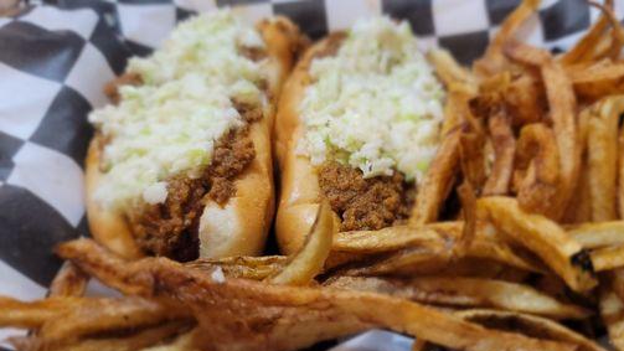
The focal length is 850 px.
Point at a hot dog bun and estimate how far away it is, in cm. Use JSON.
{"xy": [249, 184], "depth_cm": 33.8}
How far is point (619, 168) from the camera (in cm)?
31.2
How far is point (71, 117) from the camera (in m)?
0.367
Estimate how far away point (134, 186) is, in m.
0.331
